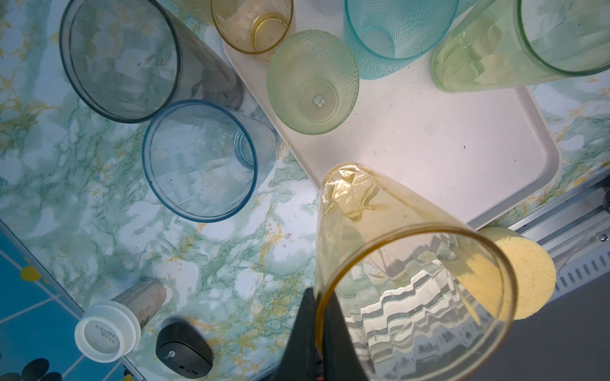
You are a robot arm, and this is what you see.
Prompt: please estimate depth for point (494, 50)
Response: 14.7 centimeters

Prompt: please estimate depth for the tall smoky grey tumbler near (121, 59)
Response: 17.7 centimeters

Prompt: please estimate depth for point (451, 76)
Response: 22.0 centimeters

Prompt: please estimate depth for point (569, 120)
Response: 26.4 centimeters

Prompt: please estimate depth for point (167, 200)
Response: 16.0 centimeters

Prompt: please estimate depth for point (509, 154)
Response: 27.3 centimeters

